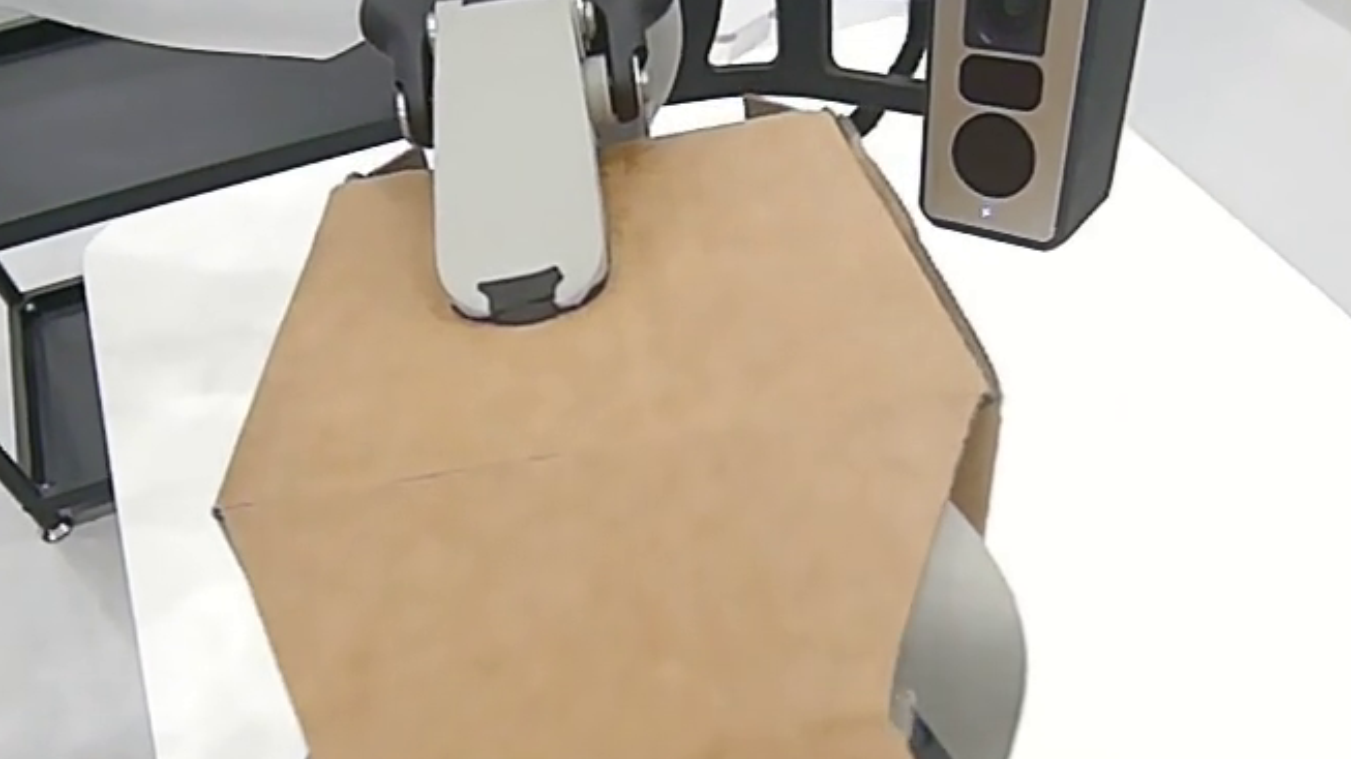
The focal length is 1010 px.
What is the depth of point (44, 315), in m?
1.117
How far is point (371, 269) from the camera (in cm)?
13.9
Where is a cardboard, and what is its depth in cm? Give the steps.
Location: (580, 584)
Edge pixels: (256, 599), (925, 556)
Apparent span = √((925 - 256)² + (599 - 556)²) = 670 px
True span ≈ 6.4 cm
Depth = focal length · true span / apparent span = 1010 · 6.4 / 670 = 9.6 cm
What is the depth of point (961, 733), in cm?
8.9
